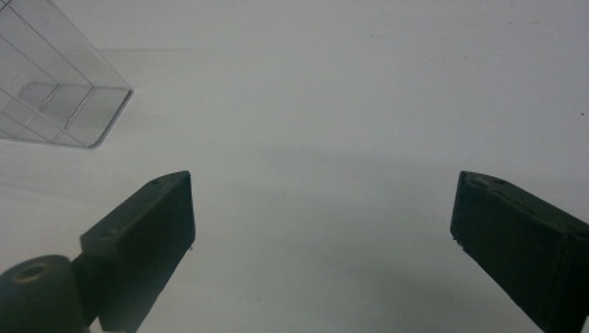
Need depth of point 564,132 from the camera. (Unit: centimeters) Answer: Approximately 15.1 centimetres.
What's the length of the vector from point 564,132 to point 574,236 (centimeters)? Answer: ~12.7 centimetres
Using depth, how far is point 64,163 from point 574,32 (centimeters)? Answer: roughly 34.6 centimetres
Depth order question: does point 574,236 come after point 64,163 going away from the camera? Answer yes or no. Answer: No.
